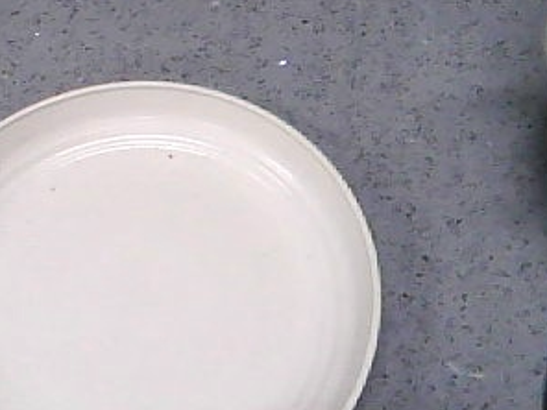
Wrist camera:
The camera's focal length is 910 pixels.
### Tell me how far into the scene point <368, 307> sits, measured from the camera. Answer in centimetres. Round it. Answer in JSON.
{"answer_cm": 36}

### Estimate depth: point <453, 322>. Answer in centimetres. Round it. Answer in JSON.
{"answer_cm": 39}

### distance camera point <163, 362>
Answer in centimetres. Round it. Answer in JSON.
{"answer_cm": 37}

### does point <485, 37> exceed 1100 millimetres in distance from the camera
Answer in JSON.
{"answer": false}

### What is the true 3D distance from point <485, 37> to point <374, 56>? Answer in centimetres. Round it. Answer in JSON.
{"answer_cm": 6}

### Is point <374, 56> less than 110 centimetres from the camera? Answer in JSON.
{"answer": true}

